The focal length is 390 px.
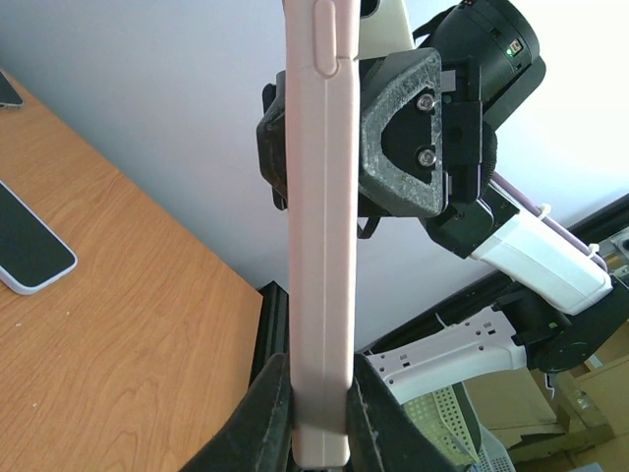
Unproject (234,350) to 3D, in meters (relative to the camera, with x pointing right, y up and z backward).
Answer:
(-0.114, -0.168, -0.569)

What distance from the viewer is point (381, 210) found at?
16.4 centimetres

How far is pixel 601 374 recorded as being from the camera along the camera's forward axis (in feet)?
10.16

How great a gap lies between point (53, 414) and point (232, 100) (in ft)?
1.55

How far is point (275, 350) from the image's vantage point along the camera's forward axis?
25.50 inches

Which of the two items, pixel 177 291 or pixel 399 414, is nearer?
pixel 399 414

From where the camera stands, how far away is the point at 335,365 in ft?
0.24

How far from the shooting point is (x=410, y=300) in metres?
0.82

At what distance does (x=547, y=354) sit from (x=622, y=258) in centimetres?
44.4

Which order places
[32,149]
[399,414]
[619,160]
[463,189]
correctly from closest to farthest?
[399,414], [463,189], [32,149], [619,160]

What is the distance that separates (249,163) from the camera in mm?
660

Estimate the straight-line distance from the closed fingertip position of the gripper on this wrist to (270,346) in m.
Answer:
0.57

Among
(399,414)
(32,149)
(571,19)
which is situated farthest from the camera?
(571,19)

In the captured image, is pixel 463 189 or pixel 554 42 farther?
pixel 554 42

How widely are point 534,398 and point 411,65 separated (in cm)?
357.2

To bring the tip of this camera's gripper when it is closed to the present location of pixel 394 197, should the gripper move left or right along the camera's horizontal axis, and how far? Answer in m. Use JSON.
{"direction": "right", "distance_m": 0.030}

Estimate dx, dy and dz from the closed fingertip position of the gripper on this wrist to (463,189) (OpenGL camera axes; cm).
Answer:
(6.6, 5.6, -7.6)

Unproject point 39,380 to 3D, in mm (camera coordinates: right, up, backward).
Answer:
(-241, -127, -337)

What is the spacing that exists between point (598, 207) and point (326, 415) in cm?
82.1

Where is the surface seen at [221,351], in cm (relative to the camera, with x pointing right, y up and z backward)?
(-12.8, -16.3, -54.7)

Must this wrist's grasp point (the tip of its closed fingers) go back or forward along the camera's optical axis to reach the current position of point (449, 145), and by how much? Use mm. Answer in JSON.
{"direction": "forward", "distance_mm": 70}

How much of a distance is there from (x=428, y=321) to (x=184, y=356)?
523 mm

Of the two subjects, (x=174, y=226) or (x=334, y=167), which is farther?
(x=174, y=226)

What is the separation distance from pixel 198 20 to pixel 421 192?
21.11 inches

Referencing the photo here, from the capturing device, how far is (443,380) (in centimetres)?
44.6

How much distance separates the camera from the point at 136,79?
587 mm

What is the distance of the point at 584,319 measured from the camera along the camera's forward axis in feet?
1.27
